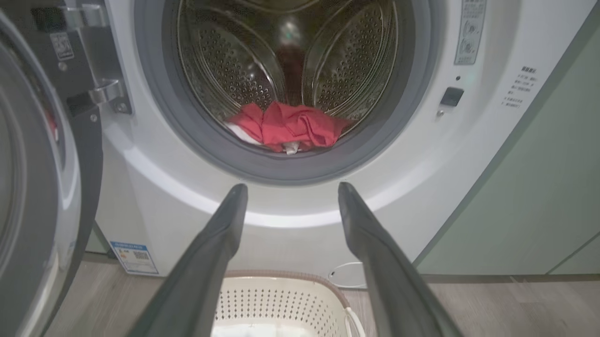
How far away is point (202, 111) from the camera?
352 mm

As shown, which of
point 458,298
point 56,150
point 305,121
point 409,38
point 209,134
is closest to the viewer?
point 56,150

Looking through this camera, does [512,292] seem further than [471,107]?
Yes

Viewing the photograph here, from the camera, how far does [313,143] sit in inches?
15.96

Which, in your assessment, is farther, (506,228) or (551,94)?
(506,228)

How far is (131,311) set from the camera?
1.585 feet

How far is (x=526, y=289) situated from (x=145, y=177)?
104.1 centimetres

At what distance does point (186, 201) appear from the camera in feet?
1.208

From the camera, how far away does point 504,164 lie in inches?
13.98

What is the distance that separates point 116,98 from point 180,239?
10.37 inches

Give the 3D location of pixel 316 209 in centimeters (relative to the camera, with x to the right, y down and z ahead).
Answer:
(2.8, 5.7, 40.9)

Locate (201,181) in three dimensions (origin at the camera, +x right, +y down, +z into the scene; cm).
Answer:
(-15.8, 0.7, 36.7)

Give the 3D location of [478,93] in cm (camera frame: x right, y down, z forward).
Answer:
(22.4, -10.6, 28.2)

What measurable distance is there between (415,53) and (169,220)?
0.439 meters

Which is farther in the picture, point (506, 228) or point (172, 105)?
point (506, 228)

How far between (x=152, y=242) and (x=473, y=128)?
22.17 inches

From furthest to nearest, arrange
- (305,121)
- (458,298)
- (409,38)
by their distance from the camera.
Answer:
1. (458,298)
2. (305,121)
3. (409,38)

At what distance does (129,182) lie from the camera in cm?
34.5

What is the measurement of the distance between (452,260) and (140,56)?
68.1cm

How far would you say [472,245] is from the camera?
0.490 m

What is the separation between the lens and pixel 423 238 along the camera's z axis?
0.443 m

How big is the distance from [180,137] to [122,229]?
0.238 meters

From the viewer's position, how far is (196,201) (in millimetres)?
376
